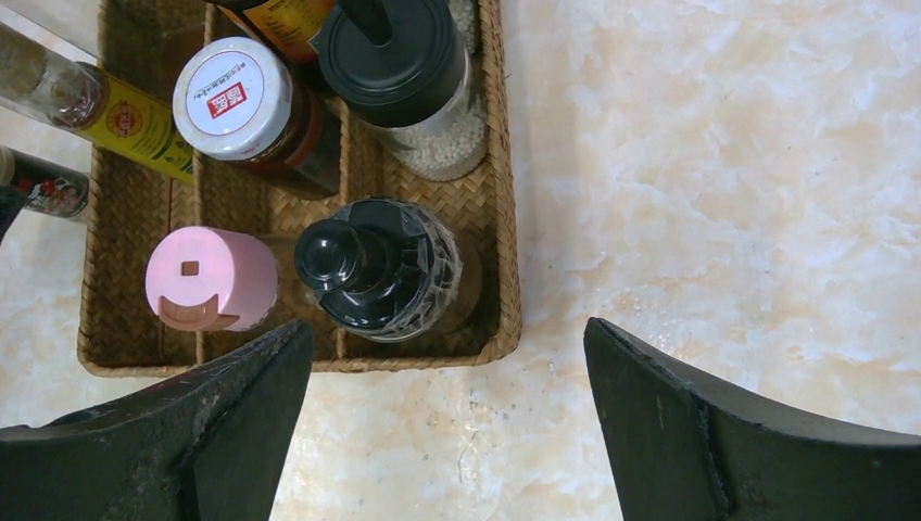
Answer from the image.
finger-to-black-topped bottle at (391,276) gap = 4.2 cm.
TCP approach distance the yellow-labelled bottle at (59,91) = 12.5 cm.
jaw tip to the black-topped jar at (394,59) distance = 11.9 cm.
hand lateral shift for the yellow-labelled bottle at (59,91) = Left: 18.6 cm.
